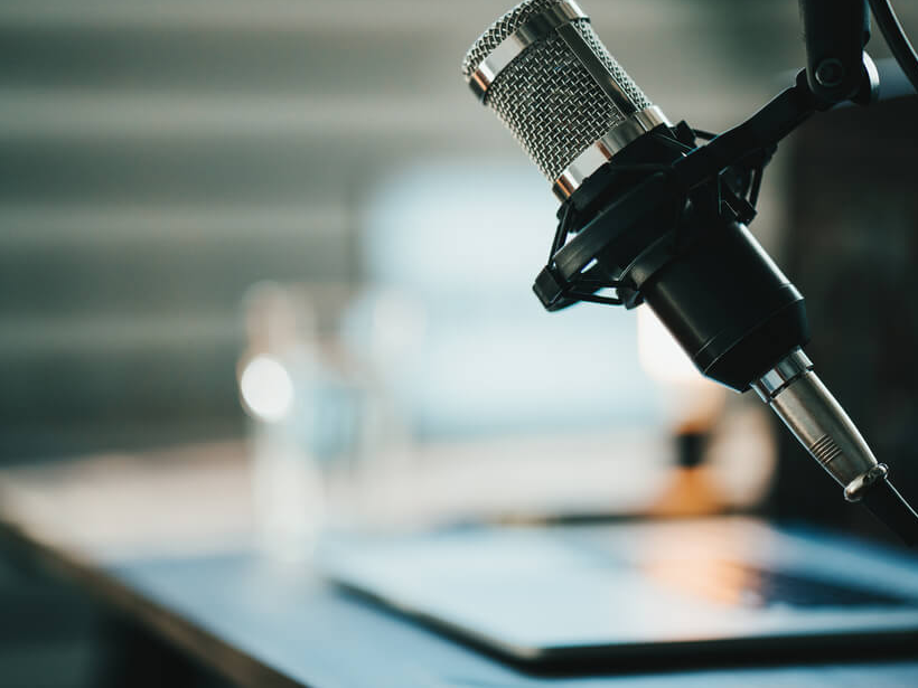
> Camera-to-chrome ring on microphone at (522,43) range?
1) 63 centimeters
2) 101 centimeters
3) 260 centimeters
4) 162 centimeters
1
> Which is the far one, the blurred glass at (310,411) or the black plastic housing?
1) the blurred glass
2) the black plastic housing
1
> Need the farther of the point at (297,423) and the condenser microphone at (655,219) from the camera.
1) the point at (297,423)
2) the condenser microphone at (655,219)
1
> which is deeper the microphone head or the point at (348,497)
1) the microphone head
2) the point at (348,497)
2
